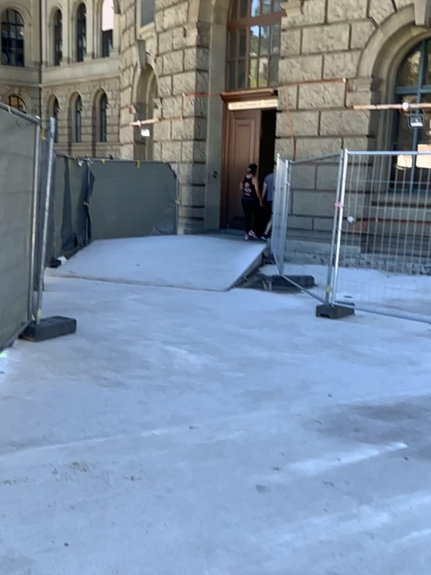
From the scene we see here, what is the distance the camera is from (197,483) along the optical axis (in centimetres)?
399

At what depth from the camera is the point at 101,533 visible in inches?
131

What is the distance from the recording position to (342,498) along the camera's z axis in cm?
390

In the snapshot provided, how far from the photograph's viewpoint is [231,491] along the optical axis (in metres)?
3.92

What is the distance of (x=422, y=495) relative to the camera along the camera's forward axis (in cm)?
400
